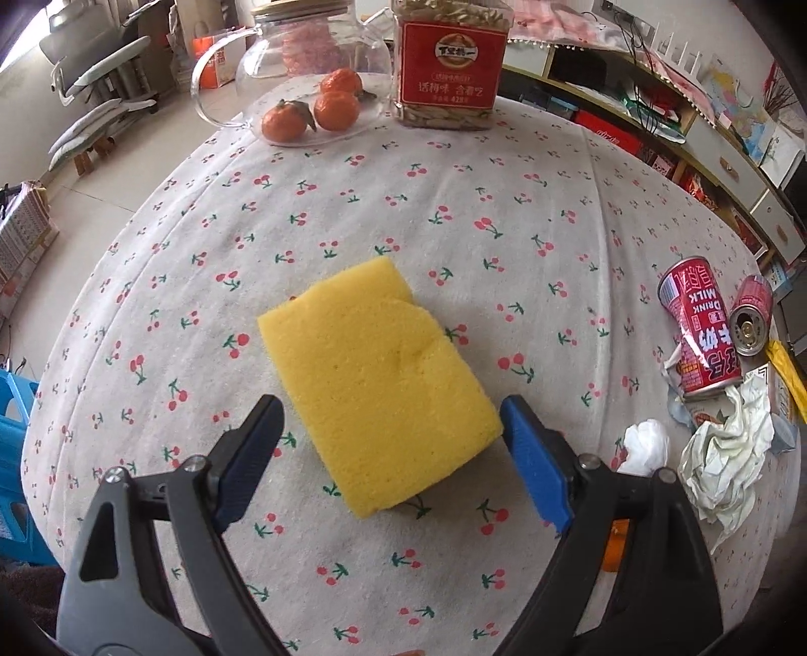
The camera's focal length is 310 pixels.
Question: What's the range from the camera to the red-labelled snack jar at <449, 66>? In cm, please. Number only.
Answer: 17.6

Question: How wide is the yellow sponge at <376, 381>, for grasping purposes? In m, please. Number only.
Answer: 0.059

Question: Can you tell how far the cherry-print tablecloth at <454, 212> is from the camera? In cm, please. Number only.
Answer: 18.1

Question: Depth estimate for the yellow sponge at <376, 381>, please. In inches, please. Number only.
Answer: 4.1

